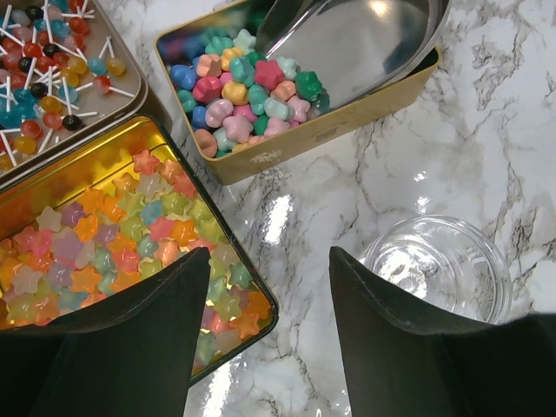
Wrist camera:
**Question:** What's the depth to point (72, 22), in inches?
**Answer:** 11.9

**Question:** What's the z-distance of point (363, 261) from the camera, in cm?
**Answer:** 25.4

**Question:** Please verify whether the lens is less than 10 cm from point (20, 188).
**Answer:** no

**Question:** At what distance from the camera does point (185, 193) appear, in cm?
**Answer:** 26.5

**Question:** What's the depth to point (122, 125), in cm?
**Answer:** 23.5

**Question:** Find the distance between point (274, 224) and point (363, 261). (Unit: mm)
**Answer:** 73

